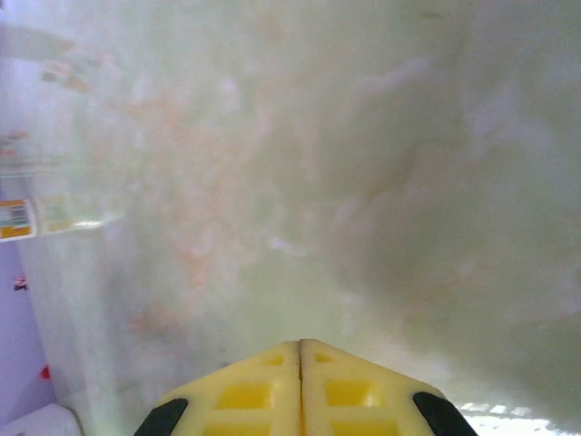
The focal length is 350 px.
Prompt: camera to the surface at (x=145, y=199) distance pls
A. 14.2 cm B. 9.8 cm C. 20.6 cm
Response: C

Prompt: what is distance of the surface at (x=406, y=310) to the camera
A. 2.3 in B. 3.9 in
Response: B

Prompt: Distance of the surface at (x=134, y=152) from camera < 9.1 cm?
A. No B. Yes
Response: A

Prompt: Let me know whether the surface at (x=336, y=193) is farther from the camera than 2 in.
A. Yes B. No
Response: A

